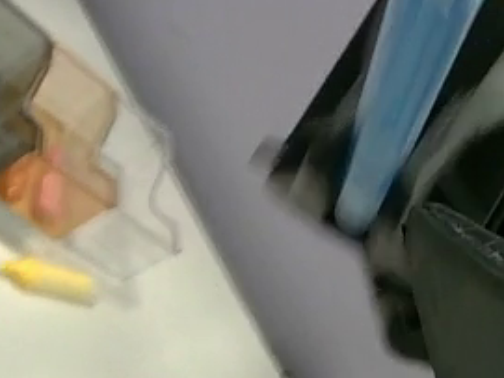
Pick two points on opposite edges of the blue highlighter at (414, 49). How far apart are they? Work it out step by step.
Physical span ≈ 1.3 cm
Endpoints: (378, 37), (452, 62)
Span in pixels = √((452 - 378)² + (62 - 37)²) = 78 px
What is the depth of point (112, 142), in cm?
77.3
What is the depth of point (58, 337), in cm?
54.2
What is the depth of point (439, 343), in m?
0.13
